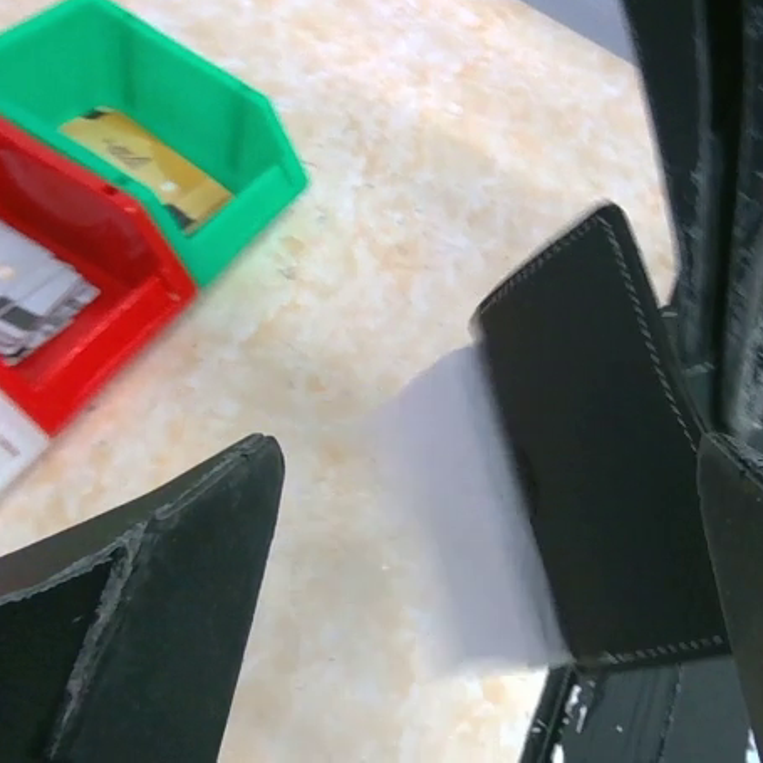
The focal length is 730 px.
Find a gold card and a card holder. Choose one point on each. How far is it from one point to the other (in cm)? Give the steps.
Gold card: pixel (103, 129), depth ≈ 50.2 cm
Card holder: pixel (597, 418), depth ≈ 17.4 cm
Difference across the image ≈ 34.3 cm
Depth difference = 50.2 - 17.4 = 32.8 cm
Total distance = √(difference across the image² + depth difference²) = √(34.3² + 32.8²) = 47.5 cm
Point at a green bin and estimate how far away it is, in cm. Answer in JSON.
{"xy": [77, 59], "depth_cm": 48.0}
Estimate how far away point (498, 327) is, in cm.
20.3
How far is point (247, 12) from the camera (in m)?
0.624
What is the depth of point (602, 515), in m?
0.172
